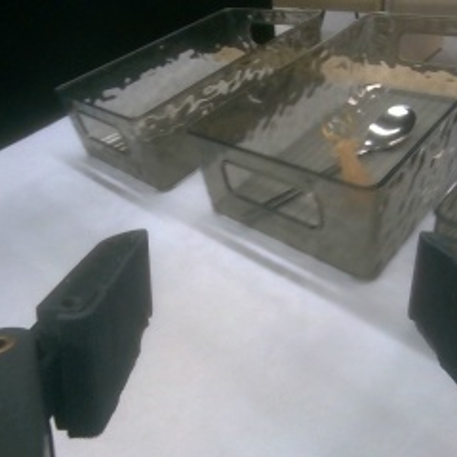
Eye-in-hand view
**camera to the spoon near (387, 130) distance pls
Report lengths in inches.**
approx. 14 in

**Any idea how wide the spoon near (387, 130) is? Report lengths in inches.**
approx. 1 in

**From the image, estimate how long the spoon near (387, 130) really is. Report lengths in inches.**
approx. 2 in

